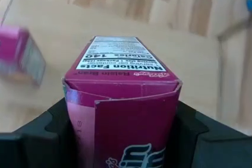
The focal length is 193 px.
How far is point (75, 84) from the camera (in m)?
0.06
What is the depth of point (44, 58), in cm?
33.6
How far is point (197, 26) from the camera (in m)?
0.43
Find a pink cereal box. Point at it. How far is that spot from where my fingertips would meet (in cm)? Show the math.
Where the fingertips would meet: pixel (118, 96), depth ~ 11.0 cm
Pink cereal box: pixel (120, 111), depth ~ 6.2 cm
Forward = object depth - fingertip depth = 6.2 - 11.0 = -4.8 cm
Right of the fingertips ~ -0.4 cm
Down from the fingertips ~ -0.3 cm
Straight-line distance = sqrt(forward**2 + right**2 + down**2) = sqrt((-4.8)**2 + (-0.4)**2 + (-0.3)**2) = 4.8 cm
